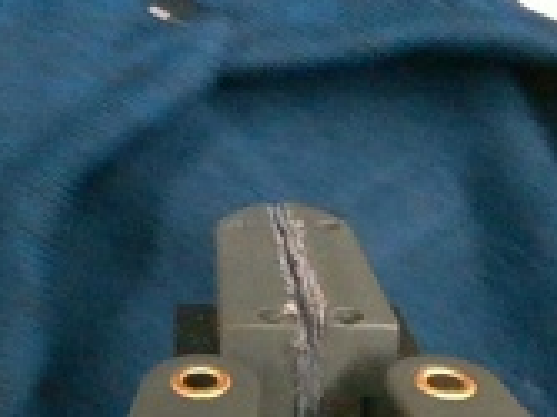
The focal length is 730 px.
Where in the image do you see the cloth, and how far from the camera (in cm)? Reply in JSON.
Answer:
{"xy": [175, 121], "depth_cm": 18.5}

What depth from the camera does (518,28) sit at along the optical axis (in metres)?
0.200

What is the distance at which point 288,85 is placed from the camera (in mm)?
197

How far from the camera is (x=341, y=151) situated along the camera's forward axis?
193mm

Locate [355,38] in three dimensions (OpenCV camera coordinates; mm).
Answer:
(20, -46, 198)

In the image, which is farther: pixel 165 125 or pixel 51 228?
pixel 165 125

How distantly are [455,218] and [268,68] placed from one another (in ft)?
0.207

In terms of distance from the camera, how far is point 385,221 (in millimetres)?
189

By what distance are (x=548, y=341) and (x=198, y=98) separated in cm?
10.8

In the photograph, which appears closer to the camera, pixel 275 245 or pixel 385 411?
pixel 385 411

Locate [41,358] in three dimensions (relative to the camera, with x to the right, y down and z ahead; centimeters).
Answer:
(-5.1, 3.2, 15.0)

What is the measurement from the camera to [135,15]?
196mm

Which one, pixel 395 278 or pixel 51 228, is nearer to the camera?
pixel 51 228

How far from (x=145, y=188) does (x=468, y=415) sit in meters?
0.122

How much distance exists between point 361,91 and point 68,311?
0.097 m

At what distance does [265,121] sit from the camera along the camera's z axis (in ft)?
0.630

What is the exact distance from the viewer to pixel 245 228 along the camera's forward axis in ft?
0.323

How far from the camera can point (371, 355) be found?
79 mm
